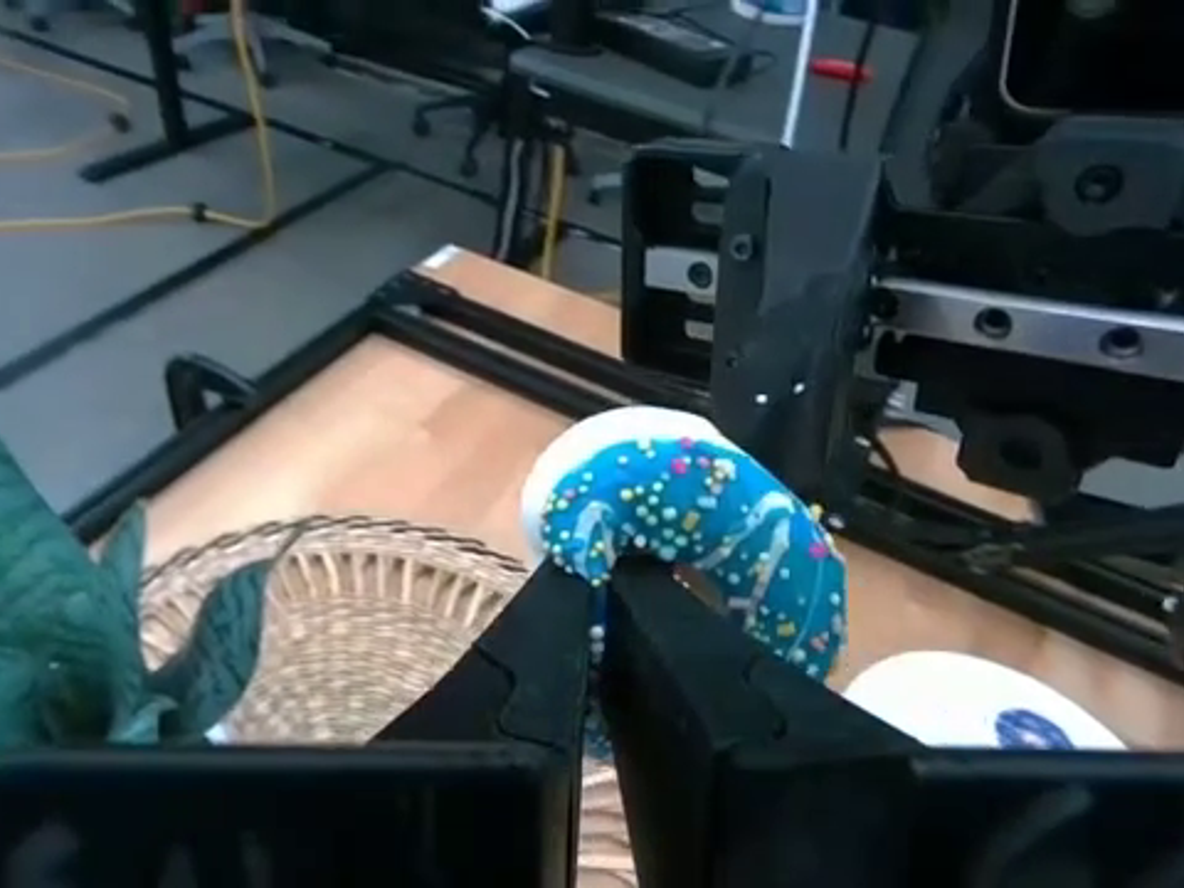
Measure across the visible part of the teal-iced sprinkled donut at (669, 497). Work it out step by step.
Real span: about 4.2 cm
Edge pixels: (565, 475), (845, 593)
Span in pixels = sqrt((845 - 565)^2 + (593 - 475)^2) = 304 px
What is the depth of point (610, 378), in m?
0.685
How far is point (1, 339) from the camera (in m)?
2.109
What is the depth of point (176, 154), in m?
3.040
